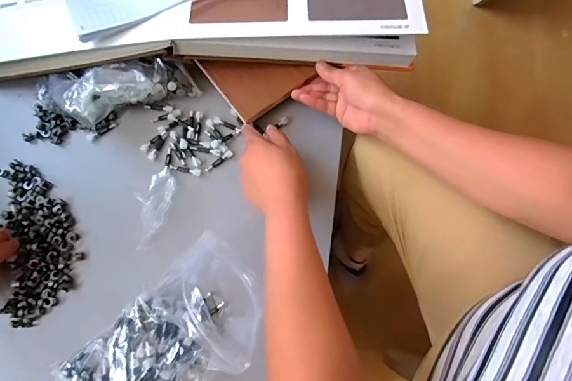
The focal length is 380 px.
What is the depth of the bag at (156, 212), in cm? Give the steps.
Endpoints: (169, 168), (138, 247)
Actual size ≈ 11.4 cm
Size in pixels = √((169 - 138)² + (247 - 168)²) = 85 px
Distance = focal length × actual size / size in pixels = 380 × 11.4 / 85 = 51.0 cm
